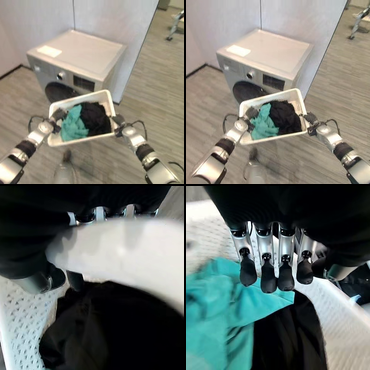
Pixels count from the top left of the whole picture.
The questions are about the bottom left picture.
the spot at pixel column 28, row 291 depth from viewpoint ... 9.7 cm
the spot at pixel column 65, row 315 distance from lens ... 16.4 cm
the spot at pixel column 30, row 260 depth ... 7.3 cm
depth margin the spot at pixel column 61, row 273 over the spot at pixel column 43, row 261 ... 3.0 cm
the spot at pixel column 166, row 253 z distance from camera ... 5.5 cm
